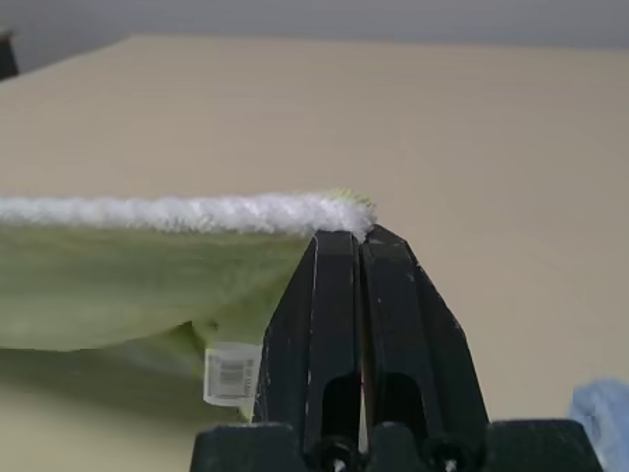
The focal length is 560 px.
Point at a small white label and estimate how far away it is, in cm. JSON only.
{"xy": [230, 363], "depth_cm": 19.0}
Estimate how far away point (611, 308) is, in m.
0.317
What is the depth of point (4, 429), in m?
0.259
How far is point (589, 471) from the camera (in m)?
0.063
